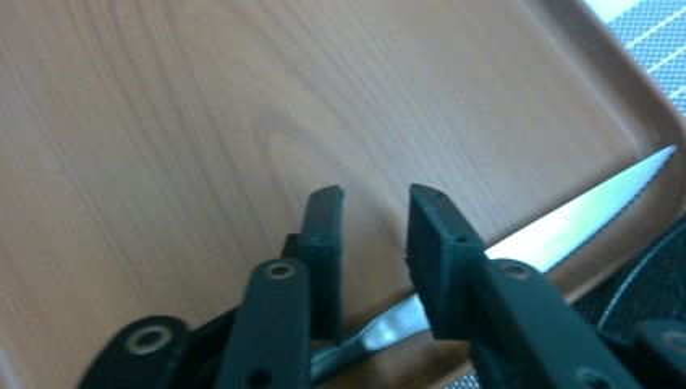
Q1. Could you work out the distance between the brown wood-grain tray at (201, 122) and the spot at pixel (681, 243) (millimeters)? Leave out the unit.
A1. 175

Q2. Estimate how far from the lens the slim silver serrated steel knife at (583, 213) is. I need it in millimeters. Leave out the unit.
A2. 126

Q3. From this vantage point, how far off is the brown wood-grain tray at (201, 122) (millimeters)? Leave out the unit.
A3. 144

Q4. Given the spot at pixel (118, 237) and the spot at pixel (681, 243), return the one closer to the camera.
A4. spot at pixel (681, 243)

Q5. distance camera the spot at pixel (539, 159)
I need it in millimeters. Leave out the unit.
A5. 133

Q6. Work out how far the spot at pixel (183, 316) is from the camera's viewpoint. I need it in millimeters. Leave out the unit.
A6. 133

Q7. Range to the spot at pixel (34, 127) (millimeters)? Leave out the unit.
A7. 149

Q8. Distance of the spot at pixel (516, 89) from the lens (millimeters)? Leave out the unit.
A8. 137

